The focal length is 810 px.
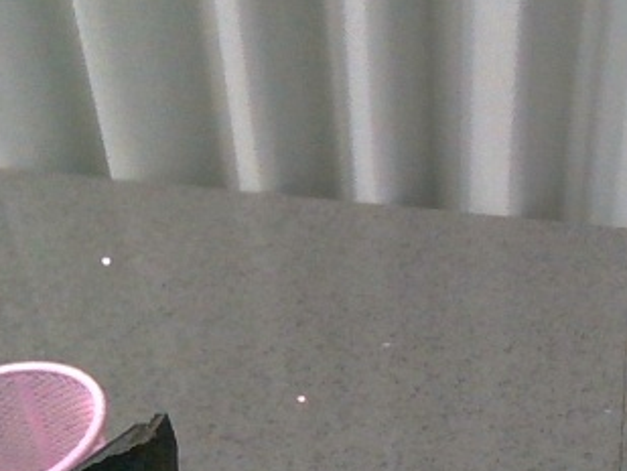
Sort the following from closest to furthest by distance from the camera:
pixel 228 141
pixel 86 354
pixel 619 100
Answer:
pixel 86 354 → pixel 619 100 → pixel 228 141

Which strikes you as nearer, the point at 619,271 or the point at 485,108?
the point at 619,271

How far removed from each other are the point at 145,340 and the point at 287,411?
0.131 meters

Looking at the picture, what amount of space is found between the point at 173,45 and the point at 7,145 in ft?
0.664

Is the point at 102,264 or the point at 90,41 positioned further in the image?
the point at 90,41

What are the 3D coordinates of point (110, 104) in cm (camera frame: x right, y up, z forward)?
(-18.1, 11.8, 77.9)

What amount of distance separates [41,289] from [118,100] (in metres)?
0.216

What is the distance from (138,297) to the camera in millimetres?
616

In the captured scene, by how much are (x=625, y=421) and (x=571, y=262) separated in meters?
0.193

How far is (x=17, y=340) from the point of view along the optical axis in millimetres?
581

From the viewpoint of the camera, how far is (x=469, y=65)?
2.155 feet

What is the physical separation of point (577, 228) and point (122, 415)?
391 millimetres

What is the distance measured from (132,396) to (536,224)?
35.9 cm

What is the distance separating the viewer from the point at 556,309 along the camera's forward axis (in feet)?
1.813

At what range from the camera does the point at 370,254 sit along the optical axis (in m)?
0.647

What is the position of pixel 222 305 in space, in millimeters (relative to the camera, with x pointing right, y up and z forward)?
(-64, -51, 597)

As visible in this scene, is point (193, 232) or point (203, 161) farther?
point (203, 161)

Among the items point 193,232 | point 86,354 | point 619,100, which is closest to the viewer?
point 86,354

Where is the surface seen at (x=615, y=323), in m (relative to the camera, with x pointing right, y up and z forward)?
(0.207, -0.060, 0.531)

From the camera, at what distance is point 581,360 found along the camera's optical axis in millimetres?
496

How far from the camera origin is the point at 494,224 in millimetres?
681

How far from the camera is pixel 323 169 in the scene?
77.8 centimetres

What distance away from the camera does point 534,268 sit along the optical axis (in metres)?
0.607
